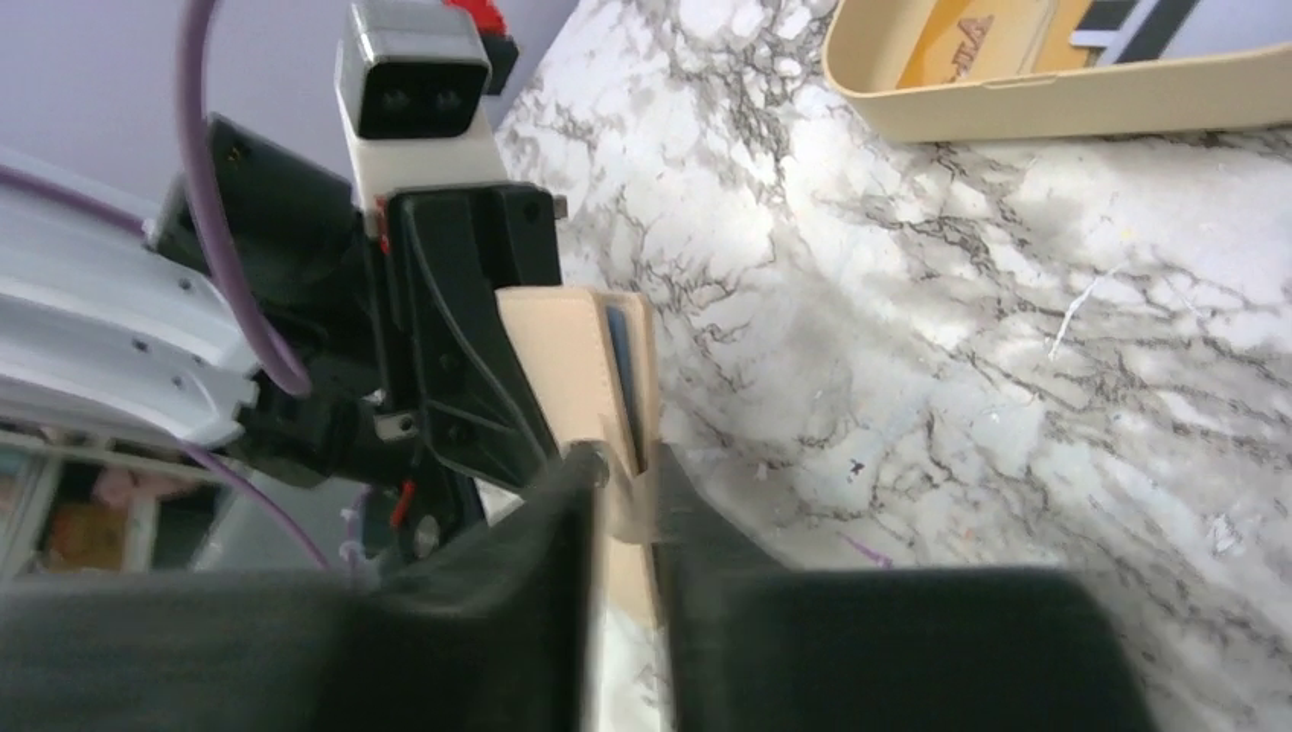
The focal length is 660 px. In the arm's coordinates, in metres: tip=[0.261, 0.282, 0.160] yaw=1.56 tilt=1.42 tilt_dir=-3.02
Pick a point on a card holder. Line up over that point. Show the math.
Card holder: pixel (564, 366)
Spot straight below the gripper: (906, 558)
Gap right in the image ≈ -0.037 m
Gap up in the image ≈ 0.042 m
Image right, in the arm's axes = (cos(yaw), sin(yaw)) = (cos(1.56), sin(1.56)) = (0.011, 1.000)
Image up, in the arm's axes = (-sin(yaw), cos(yaw)) = (-1.000, 0.011)
Move = gap right × image right + gap up × image up = -0.037 × (0.011, 1.000) + 0.042 × (-1.000, 0.011) = (-0.042, -0.037) m
Goal = tip + move = (0.261, 0.282) + (-0.042, -0.037) = (0.219, 0.245) m
Distance to move = √((-0.042)² + (-0.037)²) = 0.056 m
Lined up before moving (within 0.02 m)? 0.056 ≥ 0.02, so no
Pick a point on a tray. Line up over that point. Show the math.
Tray: pixel (1067, 87)
Spot straight below the gripper: (906, 558)
Gap right in the image ≈ 0.102 m
Gap up in the image ≈ 0.131 m
Image right, in the arm's axes = (cos(yaw), sin(yaw)) = (cos(1.56), sin(1.56)) = (0.011, 1.000)
Image up, in the arm's axes = (-sin(yaw), cos(yaw)) = (-1.000, 0.011)
Move = gap right × image right + gap up × image up = 0.102 × (0.011, 1.000) + 0.131 × (-1.000, 0.011) = (-0.130, 0.103) m
Goal = tip + move = (0.261, 0.282) + (-0.130, 0.103) = (0.131, 0.385) m
Distance to move = √((-0.130)² + 0.103²) = 0.166 m
Lined up before moving (within 0.02 m)? 0.166 ≥ 0.02, so no
